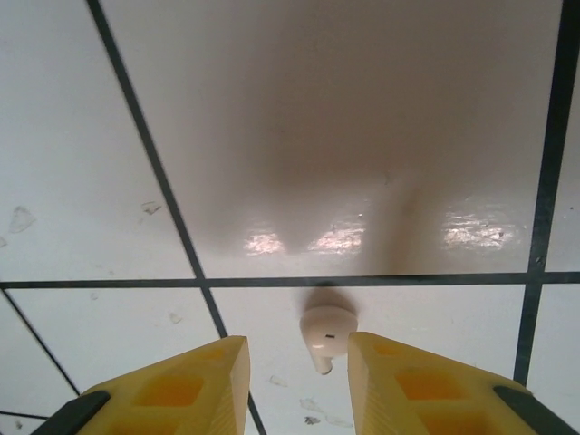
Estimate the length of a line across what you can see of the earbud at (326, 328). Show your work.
Physical span ~ 1.8 cm
Edge pixels: (312, 359), (336, 308)
Span in pixels = sqrt((336 - 312)**2 + (359 - 308)**2) = 56 px
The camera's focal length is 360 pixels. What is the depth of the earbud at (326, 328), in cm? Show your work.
Depth = focal length * physical span / span in pixels = 360 * 1.8 / 56 = 11.6 cm
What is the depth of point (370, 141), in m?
0.086
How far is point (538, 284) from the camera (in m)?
0.095
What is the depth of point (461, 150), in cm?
8.3
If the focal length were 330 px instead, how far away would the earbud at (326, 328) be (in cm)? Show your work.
Depth = focal length * physical span / span in pixels = 330 * 1.8 / 56 = 10.6 cm
